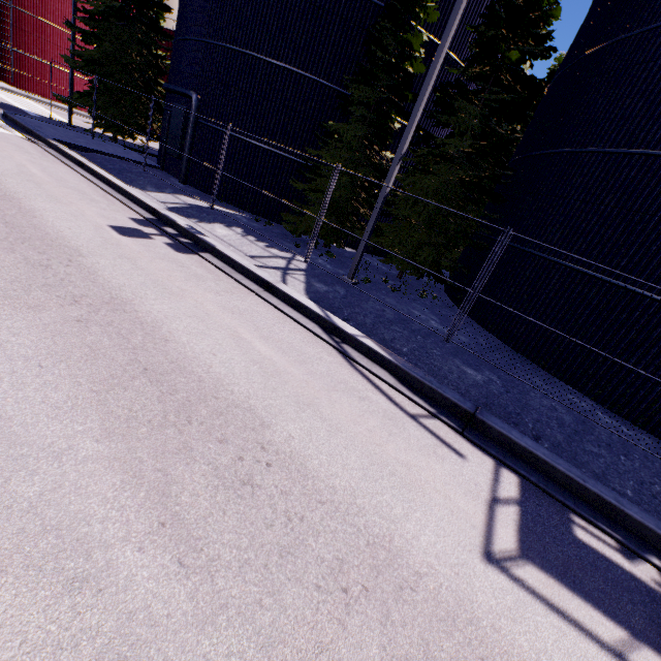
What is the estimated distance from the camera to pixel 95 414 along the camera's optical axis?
3.23 metres

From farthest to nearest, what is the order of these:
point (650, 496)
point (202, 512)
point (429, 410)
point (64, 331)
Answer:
point (650, 496)
point (429, 410)
point (64, 331)
point (202, 512)

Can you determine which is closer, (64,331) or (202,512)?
(202,512)

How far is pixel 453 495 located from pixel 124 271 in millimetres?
6515

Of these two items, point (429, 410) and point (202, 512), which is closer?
point (202, 512)

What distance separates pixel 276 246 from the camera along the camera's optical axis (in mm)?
11789

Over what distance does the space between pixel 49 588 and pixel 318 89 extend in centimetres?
1663

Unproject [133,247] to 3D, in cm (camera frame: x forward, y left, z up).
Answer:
(730, 435, 184)

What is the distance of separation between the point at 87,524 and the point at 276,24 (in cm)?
1744

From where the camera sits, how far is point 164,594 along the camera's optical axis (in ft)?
7.23

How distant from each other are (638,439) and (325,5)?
17.3 metres

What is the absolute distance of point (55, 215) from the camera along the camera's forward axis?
24.0 ft

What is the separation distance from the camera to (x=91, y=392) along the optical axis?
3.44 m

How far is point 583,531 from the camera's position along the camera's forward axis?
4277mm

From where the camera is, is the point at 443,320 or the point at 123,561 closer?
the point at 123,561

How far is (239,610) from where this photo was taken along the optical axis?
2.27 metres

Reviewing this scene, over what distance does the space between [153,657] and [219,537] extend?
0.77 meters

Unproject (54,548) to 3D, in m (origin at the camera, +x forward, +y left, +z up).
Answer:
(2.21, 1.85, -1.46)

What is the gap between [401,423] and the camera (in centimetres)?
496

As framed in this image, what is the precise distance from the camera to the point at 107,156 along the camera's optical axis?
1573 centimetres

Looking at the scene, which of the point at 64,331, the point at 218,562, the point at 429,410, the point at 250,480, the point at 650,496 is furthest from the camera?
the point at 650,496

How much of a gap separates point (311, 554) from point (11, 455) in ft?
8.32

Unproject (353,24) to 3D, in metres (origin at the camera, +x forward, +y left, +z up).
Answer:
(12.98, -0.91, 12.03)
